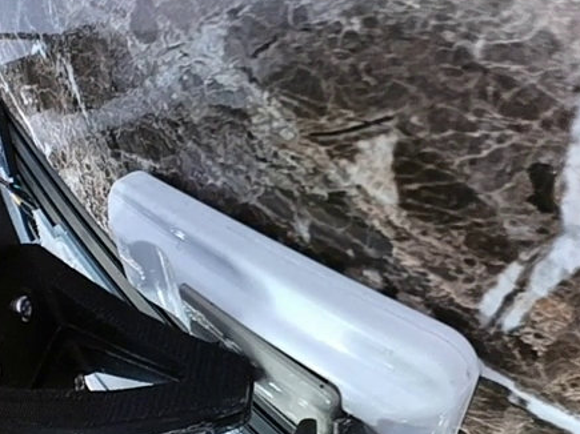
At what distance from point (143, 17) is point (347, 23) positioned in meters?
0.074

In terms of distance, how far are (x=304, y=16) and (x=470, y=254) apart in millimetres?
55

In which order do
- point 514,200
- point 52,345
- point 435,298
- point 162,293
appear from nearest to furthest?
point 514,200
point 435,298
point 52,345
point 162,293

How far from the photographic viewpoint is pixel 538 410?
8.3 centimetres

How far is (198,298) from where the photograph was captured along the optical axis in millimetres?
121

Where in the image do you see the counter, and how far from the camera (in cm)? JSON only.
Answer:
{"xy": [447, 85], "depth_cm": 6.9}

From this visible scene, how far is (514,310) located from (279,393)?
0.060 metres

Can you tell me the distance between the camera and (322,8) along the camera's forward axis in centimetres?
7.9

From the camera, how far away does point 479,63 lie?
0.063 meters

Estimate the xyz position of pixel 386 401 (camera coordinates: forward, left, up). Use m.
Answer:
(0.086, -0.019, -0.038)

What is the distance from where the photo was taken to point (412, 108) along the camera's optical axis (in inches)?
2.97

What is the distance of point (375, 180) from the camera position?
88mm

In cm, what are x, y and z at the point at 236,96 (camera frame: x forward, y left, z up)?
(10.7, 1.3, 2.9)

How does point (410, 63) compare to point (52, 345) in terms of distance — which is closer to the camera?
point (410, 63)

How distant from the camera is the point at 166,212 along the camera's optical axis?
0.421ft

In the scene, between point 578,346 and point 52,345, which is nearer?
point 578,346

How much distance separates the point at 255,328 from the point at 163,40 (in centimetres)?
8.1

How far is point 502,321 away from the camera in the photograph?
3.17 inches
